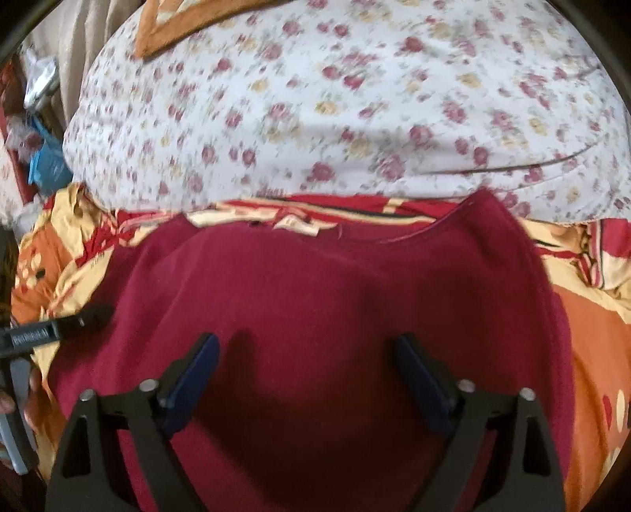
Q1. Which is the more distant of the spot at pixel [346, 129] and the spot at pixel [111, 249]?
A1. The spot at pixel [111, 249].

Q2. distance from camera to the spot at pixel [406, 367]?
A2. 9.0 cm.

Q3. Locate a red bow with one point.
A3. I can't tell, because I don't see any red bow.

